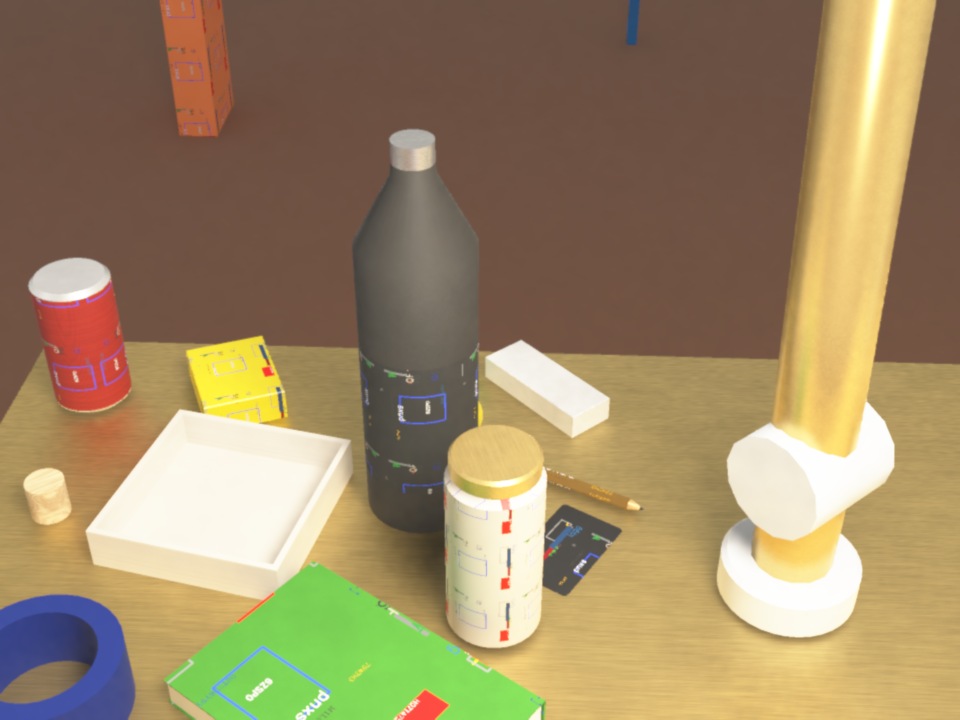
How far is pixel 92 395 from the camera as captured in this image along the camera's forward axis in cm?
107.1

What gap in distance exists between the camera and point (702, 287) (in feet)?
9.907

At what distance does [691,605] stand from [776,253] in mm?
2373

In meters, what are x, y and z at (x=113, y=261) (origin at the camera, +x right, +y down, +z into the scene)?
(-0.916, -0.246, 3.112)

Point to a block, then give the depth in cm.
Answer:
(547,388), 107.9 cm

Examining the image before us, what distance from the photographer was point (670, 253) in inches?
124.10

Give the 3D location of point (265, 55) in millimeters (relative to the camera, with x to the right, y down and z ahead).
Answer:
(-728, -1034, 4227)

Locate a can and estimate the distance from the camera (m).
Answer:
[81, 334], 1.036 m

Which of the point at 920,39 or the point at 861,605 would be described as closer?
the point at 920,39

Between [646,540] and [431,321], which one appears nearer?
[431,321]

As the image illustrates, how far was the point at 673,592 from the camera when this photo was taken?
91.2 cm

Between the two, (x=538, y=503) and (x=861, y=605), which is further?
(x=861, y=605)

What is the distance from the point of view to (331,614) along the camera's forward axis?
865 millimetres

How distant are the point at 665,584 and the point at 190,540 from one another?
0.361m

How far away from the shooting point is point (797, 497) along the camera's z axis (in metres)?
0.807

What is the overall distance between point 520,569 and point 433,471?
13.3 cm

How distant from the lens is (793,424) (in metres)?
0.803

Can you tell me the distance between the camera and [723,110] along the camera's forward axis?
3.869m

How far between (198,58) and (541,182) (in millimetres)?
1047
